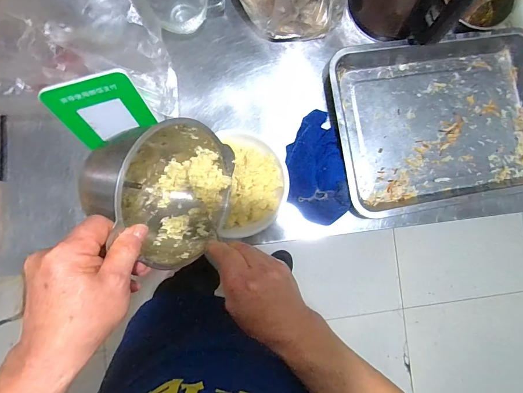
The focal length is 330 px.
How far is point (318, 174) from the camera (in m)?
0.527
